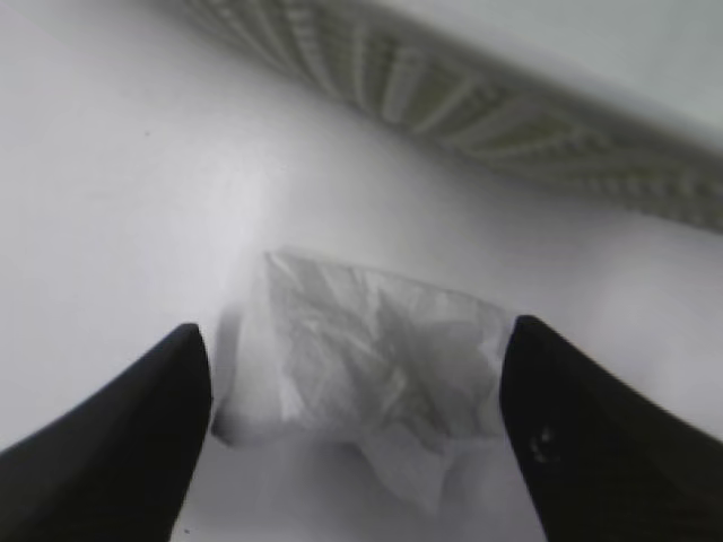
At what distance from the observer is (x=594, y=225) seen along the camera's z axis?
0.441ft

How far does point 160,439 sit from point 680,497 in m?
0.077

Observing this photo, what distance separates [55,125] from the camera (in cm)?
14.1

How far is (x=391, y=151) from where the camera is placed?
0.445 ft

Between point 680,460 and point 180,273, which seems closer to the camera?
point 680,460

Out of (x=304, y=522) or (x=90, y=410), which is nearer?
(x=90, y=410)

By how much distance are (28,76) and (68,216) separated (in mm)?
36

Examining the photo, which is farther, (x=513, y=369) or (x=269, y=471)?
(x=269, y=471)

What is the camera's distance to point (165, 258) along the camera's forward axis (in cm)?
14.2

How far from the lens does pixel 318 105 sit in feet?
0.448

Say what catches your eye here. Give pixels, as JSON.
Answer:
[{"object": "paper wad", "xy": [373, 367]}]

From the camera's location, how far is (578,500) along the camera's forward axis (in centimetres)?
8.7

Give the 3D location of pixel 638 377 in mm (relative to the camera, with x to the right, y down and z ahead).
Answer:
(67, 31, 137)

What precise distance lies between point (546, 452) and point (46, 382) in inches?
4.82

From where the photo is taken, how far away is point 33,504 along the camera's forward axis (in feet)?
0.201

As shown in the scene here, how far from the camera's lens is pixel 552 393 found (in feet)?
0.313

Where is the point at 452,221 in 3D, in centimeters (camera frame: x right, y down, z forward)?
(2.2, -0.7, 13.6)

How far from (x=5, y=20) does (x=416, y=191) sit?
0.113 metres
